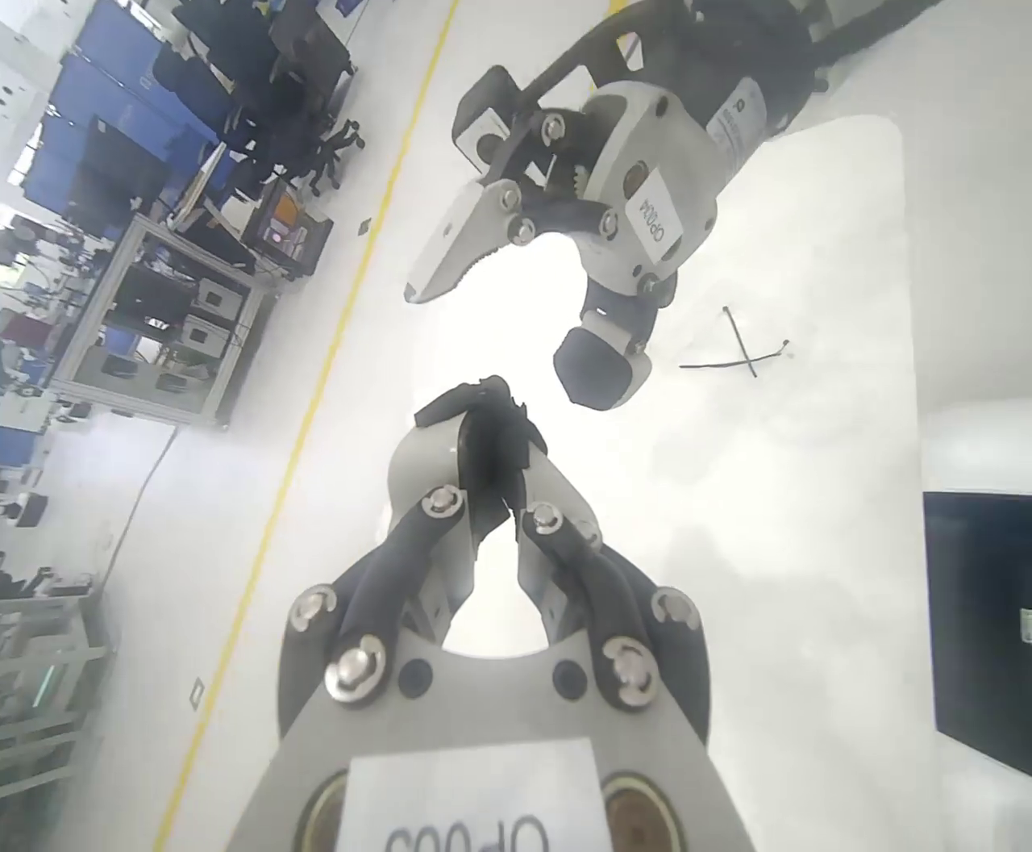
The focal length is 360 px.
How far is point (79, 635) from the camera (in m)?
2.79
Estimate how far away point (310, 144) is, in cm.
304.5
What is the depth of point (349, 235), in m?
2.57
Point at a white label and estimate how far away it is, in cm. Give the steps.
Position in the image: (528, 797)
Endpoints: (346, 795), (601, 795)
Size in the image = 601 − 346 = 255 px
Physical size ≈ 3.4 cm
Depth = focal length × physical size / size in the image = 360 × 3.4 / 255 = 4.8 cm
